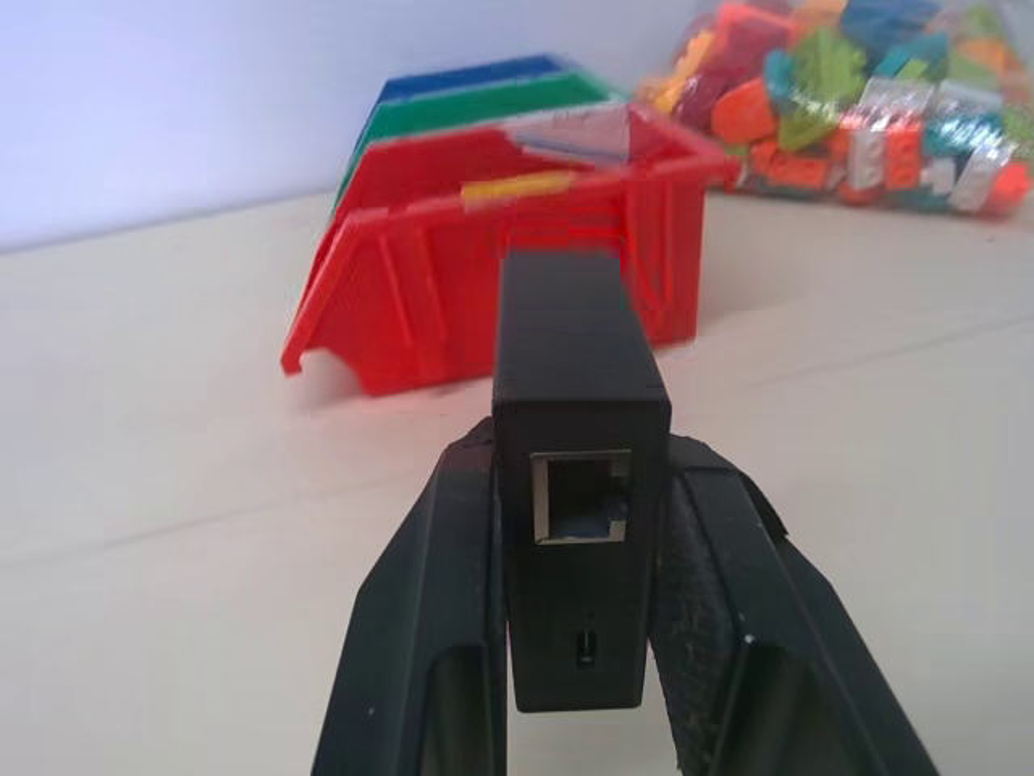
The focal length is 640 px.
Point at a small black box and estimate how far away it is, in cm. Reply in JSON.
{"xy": [579, 396], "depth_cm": 7.0}
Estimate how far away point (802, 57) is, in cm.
39.4
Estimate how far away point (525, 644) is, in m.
0.083
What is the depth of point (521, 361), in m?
0.078
